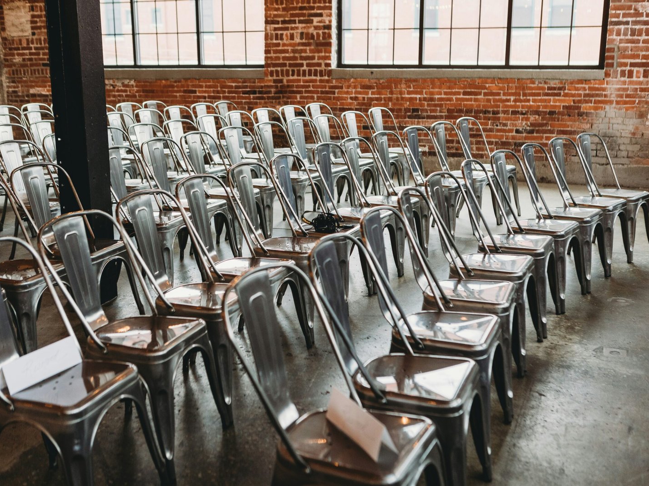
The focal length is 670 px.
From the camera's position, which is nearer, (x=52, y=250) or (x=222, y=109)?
(x=52, y=250)

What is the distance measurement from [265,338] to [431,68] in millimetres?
7098

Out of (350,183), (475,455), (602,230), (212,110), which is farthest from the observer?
(212,110)

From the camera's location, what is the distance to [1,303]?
2301mm

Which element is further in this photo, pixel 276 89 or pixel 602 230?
pixel 276 89

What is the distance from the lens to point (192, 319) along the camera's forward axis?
260 centimetres

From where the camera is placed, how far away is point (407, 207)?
3700 millimetres

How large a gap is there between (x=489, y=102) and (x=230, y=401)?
643 cm

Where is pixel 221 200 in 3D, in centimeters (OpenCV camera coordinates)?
(-71, -30, 458)

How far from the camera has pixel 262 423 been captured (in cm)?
271

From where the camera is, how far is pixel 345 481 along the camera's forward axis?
1.62 metres

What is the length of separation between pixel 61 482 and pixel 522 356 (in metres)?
2.01

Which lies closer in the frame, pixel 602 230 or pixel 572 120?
pixel 602 230

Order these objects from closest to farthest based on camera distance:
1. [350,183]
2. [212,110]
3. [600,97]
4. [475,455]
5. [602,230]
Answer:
[475,455] → [602,230] → [350,183] → [600,97] → [212,110]

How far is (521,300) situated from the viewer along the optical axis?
3.13 metres

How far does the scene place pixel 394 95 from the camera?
28.1ft

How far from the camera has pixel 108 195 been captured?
4095 mm

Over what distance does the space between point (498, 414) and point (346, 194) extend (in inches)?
185

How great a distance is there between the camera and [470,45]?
8.27 meters

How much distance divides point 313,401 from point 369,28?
676 centimetres

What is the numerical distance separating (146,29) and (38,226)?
266 inches

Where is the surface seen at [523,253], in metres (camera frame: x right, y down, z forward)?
(1.06, 0.06, 3.57)

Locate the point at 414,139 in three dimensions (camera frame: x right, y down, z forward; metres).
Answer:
(0.84, -0.96, 6.20)
